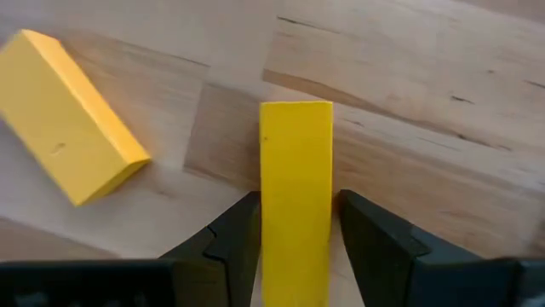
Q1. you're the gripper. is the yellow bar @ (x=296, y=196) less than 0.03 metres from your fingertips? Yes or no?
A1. Yes.

